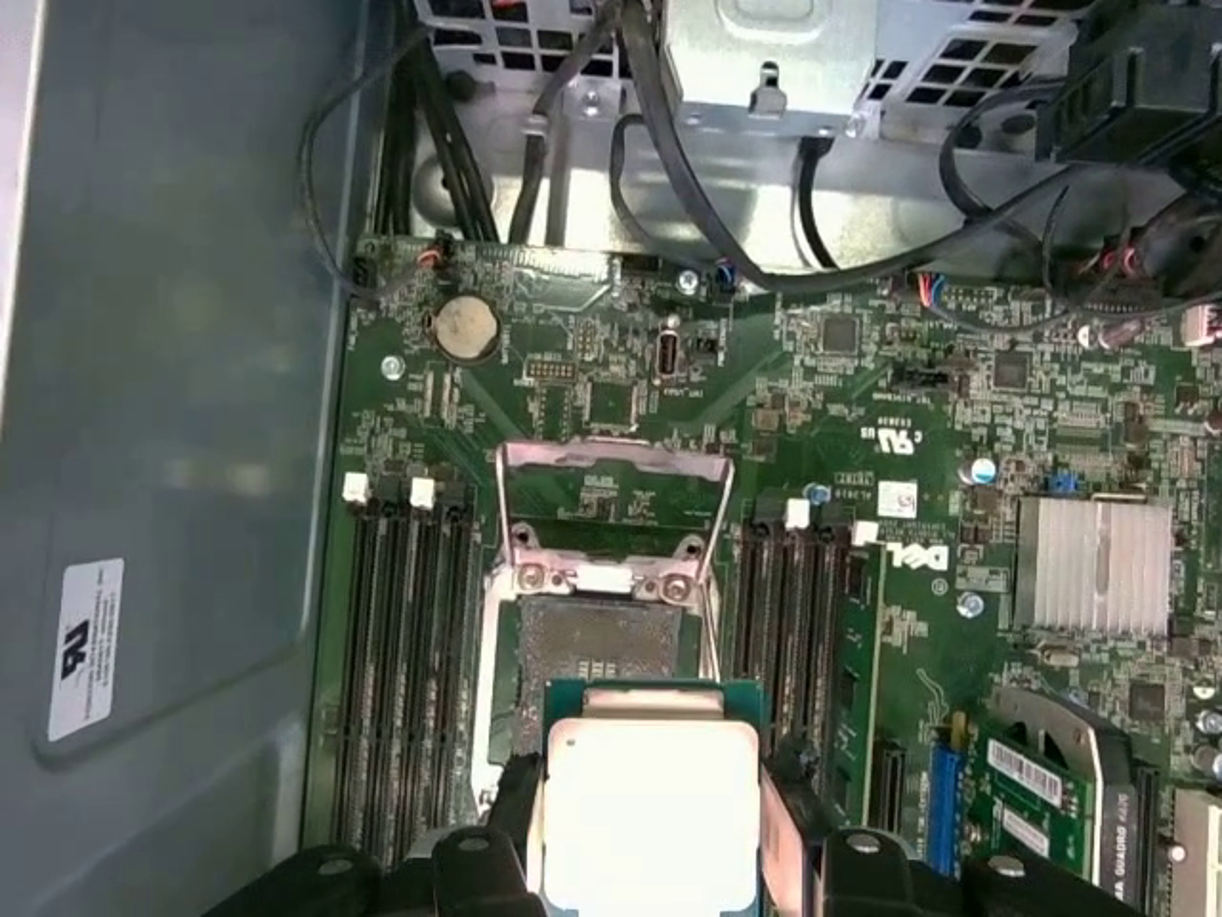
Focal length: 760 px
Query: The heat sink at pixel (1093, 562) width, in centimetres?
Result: 4.7
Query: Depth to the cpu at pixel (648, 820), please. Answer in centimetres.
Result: 14.9
